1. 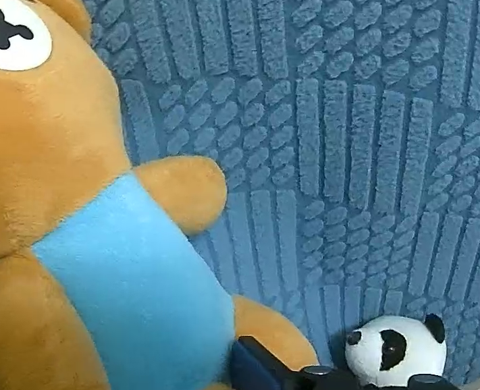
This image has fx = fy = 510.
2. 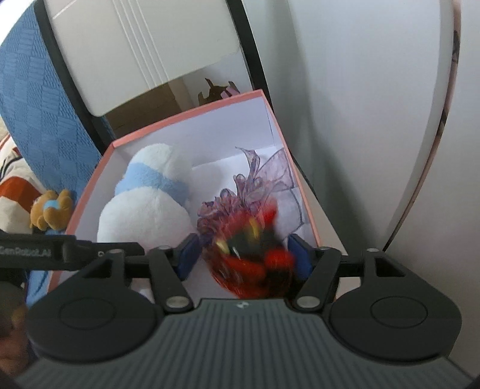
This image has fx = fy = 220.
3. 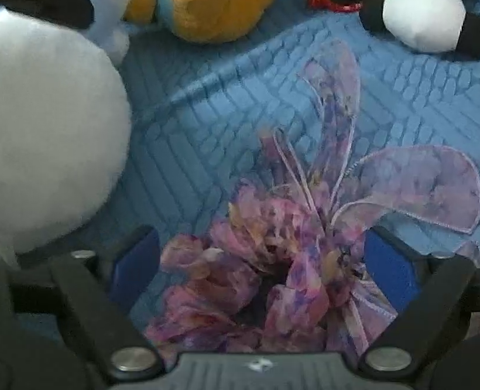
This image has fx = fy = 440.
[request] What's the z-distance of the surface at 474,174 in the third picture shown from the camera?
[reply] 8.1 in.
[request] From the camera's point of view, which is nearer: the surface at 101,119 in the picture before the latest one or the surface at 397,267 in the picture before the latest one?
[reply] The surface at 397,267 in the picture before the latest one.
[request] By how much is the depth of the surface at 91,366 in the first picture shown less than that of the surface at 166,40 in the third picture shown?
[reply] 7.8 in.
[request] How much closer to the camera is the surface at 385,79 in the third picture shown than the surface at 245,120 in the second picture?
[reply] 4.0 in.
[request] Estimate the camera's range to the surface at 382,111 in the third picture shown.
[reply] 9.5 in.
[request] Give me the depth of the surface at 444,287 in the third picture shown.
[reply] 3.2 in.
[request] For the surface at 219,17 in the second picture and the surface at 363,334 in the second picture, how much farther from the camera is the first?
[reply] 8.3 in.
